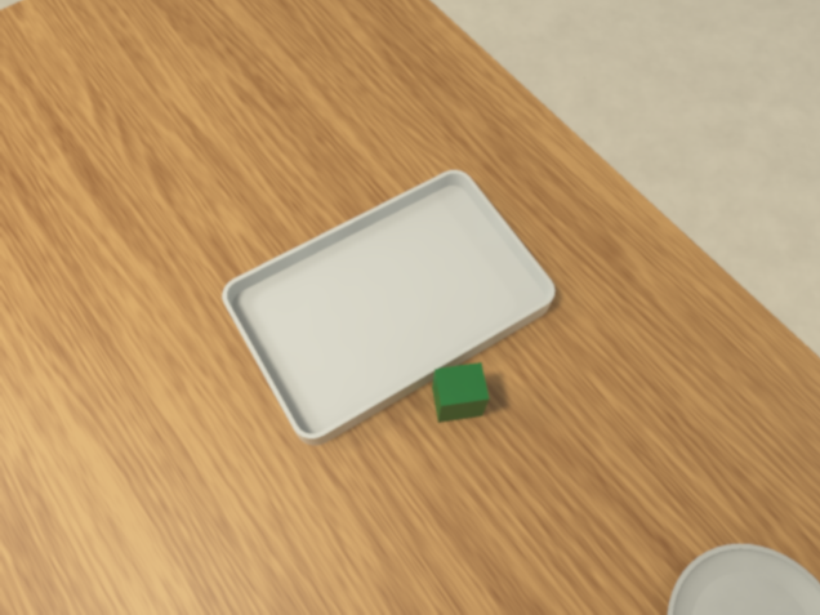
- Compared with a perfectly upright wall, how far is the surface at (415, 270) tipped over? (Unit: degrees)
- 90°
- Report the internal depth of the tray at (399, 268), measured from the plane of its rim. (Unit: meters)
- 0.02 meters
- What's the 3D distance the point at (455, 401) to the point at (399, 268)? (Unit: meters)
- 0.16 meters
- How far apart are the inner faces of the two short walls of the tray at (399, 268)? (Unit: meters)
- 0.26 meters
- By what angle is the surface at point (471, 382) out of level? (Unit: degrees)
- 0°
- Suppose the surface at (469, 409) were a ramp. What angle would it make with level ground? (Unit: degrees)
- 90°
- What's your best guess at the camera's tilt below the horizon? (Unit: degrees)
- 65°
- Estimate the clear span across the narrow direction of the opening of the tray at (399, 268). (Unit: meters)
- 0.16 meters
